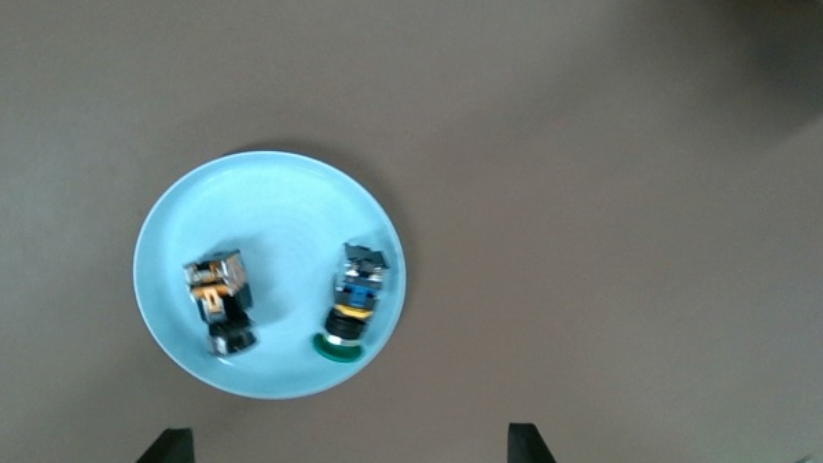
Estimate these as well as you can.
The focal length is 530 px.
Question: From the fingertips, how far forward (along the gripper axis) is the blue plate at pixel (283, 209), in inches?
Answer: 8.5 in

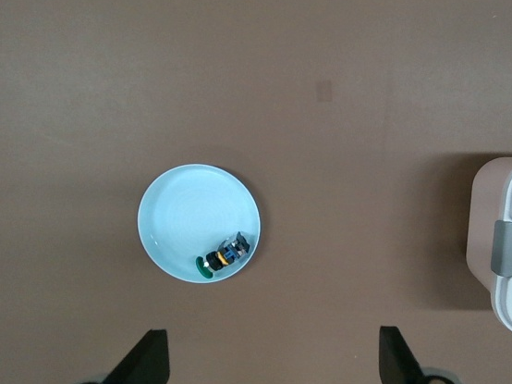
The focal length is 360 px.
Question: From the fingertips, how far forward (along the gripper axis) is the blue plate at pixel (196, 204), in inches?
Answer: 15.4 in

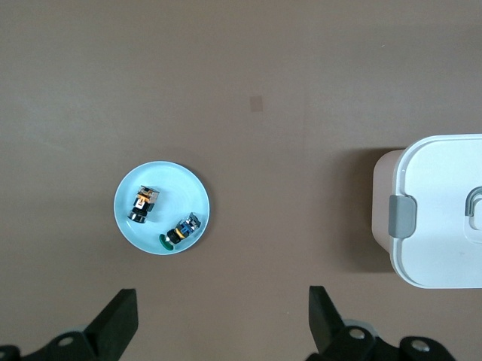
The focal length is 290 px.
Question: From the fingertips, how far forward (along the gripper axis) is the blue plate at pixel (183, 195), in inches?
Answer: 16.4 in

